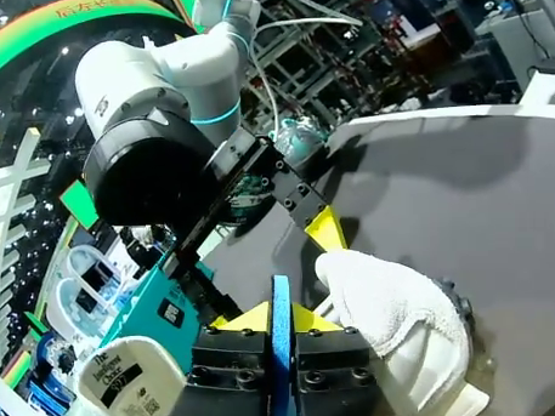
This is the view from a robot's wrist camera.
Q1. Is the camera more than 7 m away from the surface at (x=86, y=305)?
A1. no

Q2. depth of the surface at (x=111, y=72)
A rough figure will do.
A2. 0.2 m

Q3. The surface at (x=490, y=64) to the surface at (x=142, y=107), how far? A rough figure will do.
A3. 2.4 m

